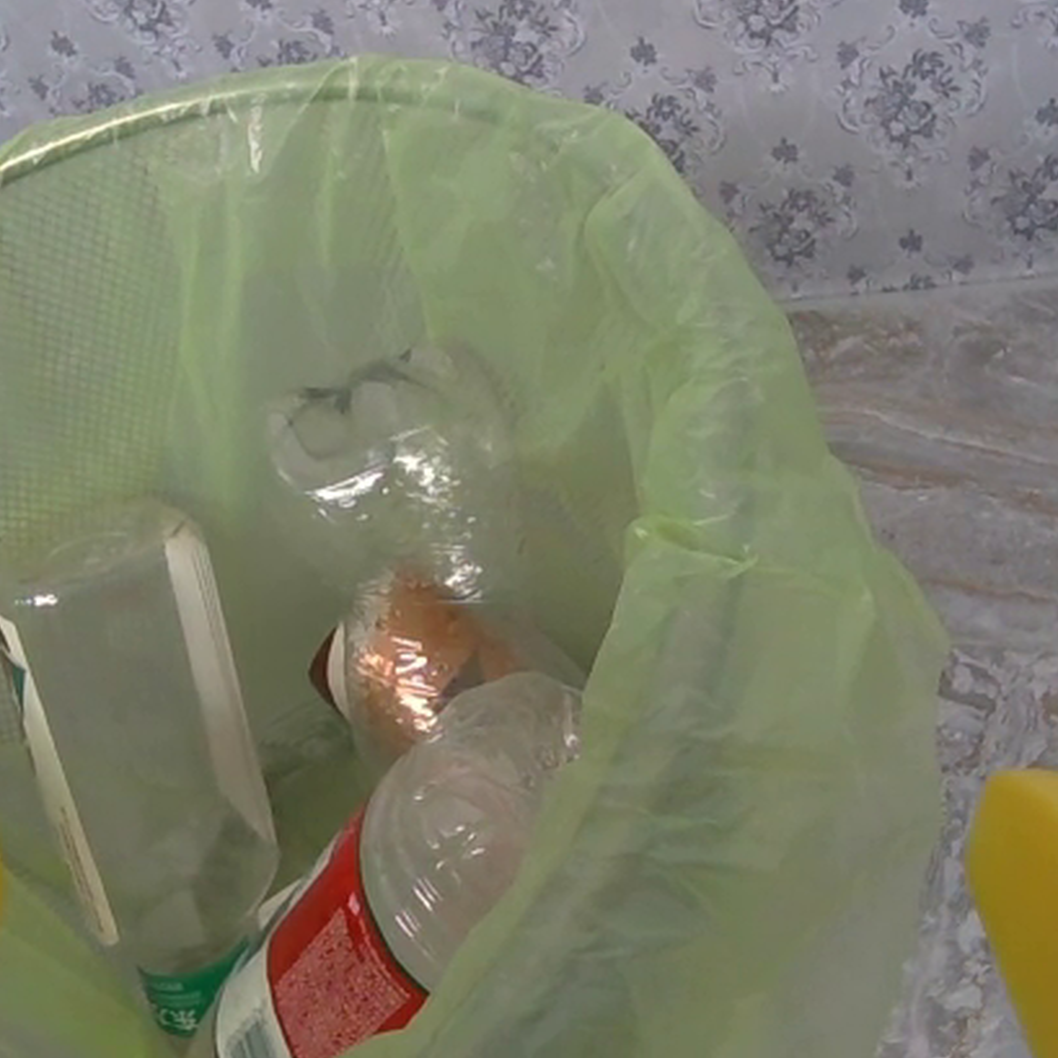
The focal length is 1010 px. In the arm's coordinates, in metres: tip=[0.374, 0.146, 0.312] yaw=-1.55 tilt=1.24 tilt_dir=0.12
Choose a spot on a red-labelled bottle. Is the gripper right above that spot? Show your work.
Red-labelled bottle: at (378, 924)
Spot straight below the gripper: (524, 884)
Offset right in the picture: about -0.052 m
Offset up in the picture: about 0.031 m, after correcting for the viewing angle (in raw pixels, the point is below the landing spot)
Picture right, in the arm's axes = (cos(yaw), sin(yaw)) = (cos(-1.55), sin(-1.55)) = (0.021, -1.000)
Picture up, in the arm's axes = (-sin(yaw), cos(yaw)) = (1.000, 0.021)
Move = offset right * picture right + offset up * picture up = -0.052 * (0.021, -1.000) + 0.031 * (1.000, 0.021) = (0.030, 0.053) m
Target = tip + move = (0.374, 0.146) + (0.030, 0.053) = (0.404, 0.199) m
Distance to move = sqrt(0.030^2 + 0.053^2) = 0.061 m
Lined up (within 0.02 m)? 0.061 >= 0.02, so no
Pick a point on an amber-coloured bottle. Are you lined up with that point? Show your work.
Amber-coloured bottle: at (417, 666)
Spot straight below the gripper: (524, 884)
Offset right in the picture: about -0.079 m
Offset up in the picture: about 0.147 m
Picture right, in the arm's axes = (cos(yaw), sin(yaw)) = (cos(-1.55), sin(-1.55)) = (0.021, -1.000)
Picture up, in the arm's axes = (-sin(yaw), cos(yaw)) = (1.000, 0.021)
Move = offset right * picture right + offset up * picture up = -0.079 * (0.021, -1.000) + 0.147 * (1.000, 0.021) = (0.145, 0.082) m
Target = tip + move = (0.374, 0.146) + (0.145, 0.082) = (0.519, 0.228) m
Distance to move = sqrt(0.145^2 + 0.082^2) = 0.167 m
Lined up (within 0.02 m)? 0.167 >= 0.02, so no
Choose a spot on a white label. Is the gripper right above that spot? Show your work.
White label: at (63, 800)
Spot straight below the gripper: (524, 884)
Offset right in the picture: about -0.176 m
Offset up in the picture: about 0.098 m
Picture right, in the arm's axes = (cos(yaw), sin(yaw)) = (cos(-1.55), sin(-1.55)) = (0.021, -1.000)
Picture up, in the arm's axes = (-sin(yaw), cos(yaw)) = (1.000, 0.021)
Move = offset right * picture right + offset up * picture up = -0.176 * (0.021, -1.000) + 0.098 * (1.000, 0.021) = (0.094, 0.178) m
Target = tip + move = (0.374, 0.146) + (0.094, 0.178) = (0.468, 0.324) m
Distance to move = sqrt(0.094^2 + 0.178^2) = 0.201 m
Lined up (within 0.02 m)? 0.201 >= 0.02, so no
